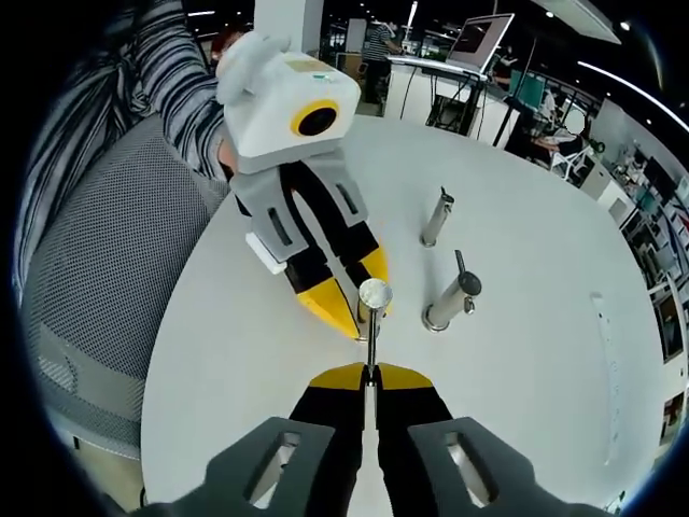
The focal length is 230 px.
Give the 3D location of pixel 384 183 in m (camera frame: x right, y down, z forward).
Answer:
(0.037, -0.110, 0.300)

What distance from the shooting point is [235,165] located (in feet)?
0.385

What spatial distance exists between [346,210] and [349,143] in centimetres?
27.5

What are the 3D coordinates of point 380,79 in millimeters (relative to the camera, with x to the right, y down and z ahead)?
(327, -2709, 2526)

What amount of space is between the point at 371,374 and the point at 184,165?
0.321 meters

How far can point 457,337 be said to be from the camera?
0.596 ft

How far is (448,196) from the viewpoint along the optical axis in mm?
193

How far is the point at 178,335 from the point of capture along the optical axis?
155mm

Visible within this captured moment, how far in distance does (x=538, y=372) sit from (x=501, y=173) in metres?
0.388

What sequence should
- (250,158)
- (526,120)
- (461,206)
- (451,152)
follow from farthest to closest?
1. (526,120)
2. (451,152)
3. (461,206)
4. (250,158)

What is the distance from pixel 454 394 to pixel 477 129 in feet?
6.666

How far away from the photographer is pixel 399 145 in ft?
1.247

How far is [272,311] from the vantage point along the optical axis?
0.183 metres

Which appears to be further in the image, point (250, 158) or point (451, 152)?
point (451, 152)

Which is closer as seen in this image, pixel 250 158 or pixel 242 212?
pixel 250 158

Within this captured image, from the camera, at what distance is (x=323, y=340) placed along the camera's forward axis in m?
0.173

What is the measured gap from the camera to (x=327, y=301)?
136mm

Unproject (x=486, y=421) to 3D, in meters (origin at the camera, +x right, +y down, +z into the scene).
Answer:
(0.109, 0.135, 0.135)

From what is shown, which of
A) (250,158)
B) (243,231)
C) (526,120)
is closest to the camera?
(250,158)

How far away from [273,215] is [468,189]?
311mm

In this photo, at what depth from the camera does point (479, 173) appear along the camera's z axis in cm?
35.9

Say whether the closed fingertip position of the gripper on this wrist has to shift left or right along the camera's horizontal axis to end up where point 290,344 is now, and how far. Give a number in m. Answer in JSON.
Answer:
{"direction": "left", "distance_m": 0.059}

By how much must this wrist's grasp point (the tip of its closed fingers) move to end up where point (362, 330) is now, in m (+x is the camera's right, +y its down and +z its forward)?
(-0.001, -0.014, 0.031)

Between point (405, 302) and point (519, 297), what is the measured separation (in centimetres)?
14.2

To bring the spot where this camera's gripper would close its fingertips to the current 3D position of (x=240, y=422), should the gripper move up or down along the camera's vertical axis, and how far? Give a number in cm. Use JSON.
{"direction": "down", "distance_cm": 6.0}

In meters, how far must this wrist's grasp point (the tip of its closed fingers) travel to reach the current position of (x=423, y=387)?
0.053
